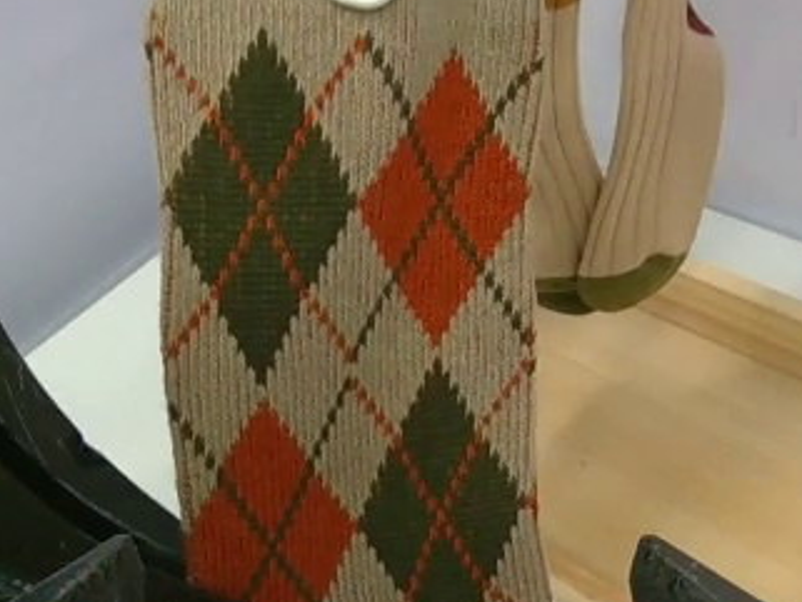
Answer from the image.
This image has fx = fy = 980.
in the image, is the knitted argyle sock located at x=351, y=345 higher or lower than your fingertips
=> higher
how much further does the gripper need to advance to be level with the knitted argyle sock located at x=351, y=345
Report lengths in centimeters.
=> around 5.0cm
